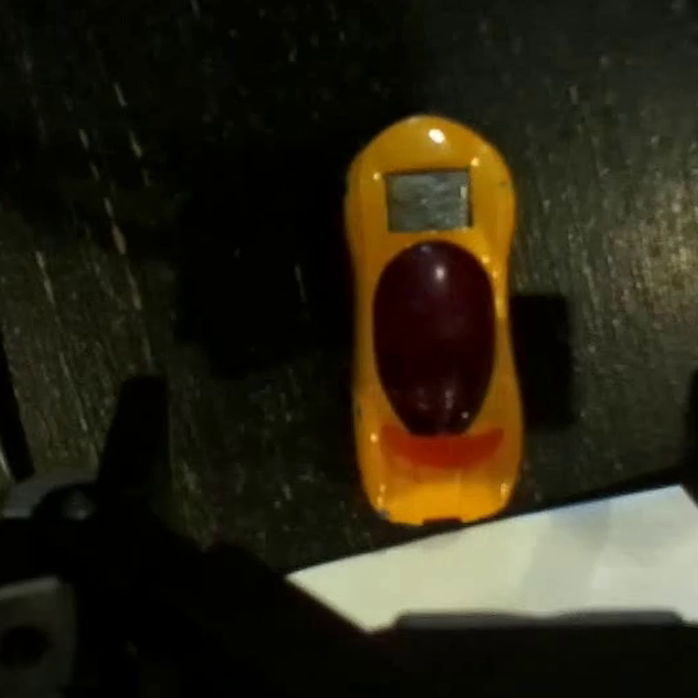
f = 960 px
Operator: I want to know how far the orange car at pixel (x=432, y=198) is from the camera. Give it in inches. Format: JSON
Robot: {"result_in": 6.5}
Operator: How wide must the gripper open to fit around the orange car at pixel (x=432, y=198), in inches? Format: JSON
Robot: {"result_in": 1.0}
